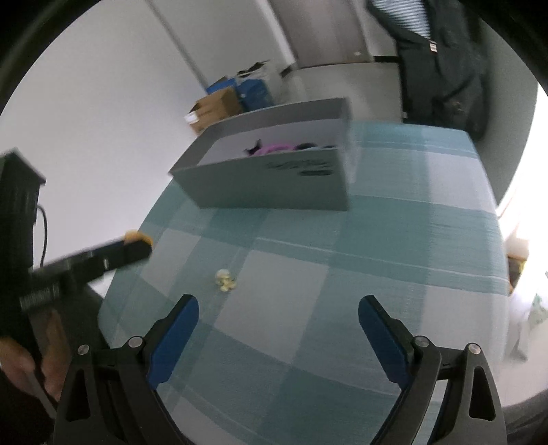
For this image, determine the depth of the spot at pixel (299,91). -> 55.5in
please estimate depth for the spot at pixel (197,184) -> 8.0in
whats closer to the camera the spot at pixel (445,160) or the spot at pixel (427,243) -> The spot at pixel (427,243)
